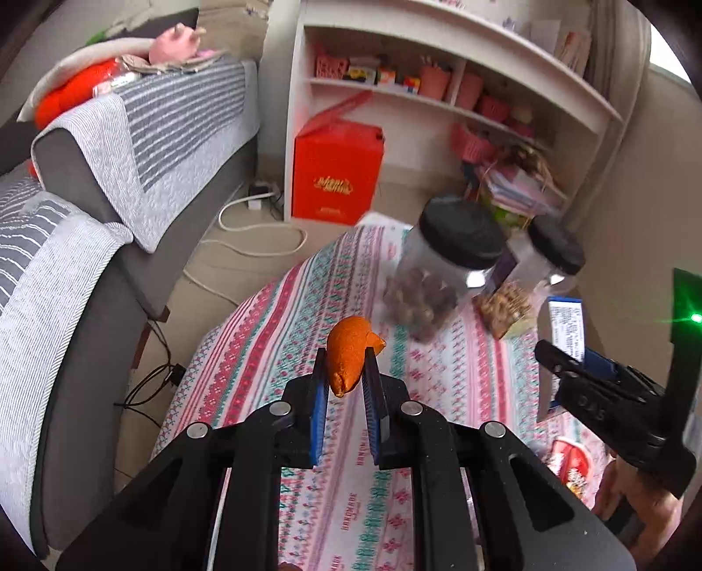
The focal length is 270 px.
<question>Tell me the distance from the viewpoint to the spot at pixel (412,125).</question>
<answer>93.2 centimeters.</answer>
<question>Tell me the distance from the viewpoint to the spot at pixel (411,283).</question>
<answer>28.2 centimeters.</answer>
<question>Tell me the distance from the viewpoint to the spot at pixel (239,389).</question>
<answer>25.9 centimeters.</answer>
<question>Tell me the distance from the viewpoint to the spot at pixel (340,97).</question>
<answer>81.6 centimeters.</answer>
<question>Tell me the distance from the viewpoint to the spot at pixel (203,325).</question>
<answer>58.2 centimeters.</answer>
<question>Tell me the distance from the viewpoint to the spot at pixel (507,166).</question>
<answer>72.0 centimeters.</answer>
